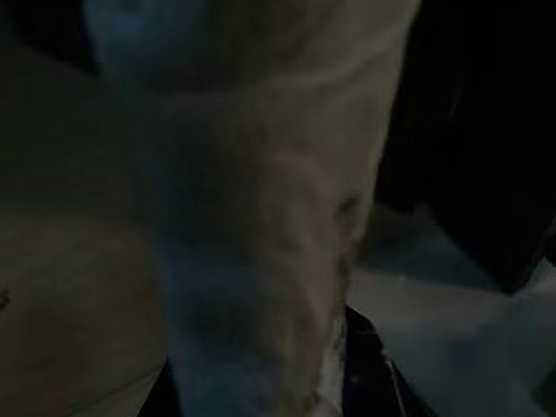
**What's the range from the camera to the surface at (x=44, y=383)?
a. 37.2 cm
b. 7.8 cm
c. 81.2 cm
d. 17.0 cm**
c. 81.2 cm

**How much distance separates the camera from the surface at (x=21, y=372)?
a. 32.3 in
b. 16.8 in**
a. 32.3 in

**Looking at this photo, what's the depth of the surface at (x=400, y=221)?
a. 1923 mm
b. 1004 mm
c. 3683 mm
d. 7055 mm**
b. 1004 mm

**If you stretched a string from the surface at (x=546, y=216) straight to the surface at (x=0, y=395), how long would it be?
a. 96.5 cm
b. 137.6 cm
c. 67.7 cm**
c. 67.7 cm

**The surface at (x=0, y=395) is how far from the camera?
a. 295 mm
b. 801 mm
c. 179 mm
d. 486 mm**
b. 801 mm

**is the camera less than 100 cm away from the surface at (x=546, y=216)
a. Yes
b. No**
a. Yes

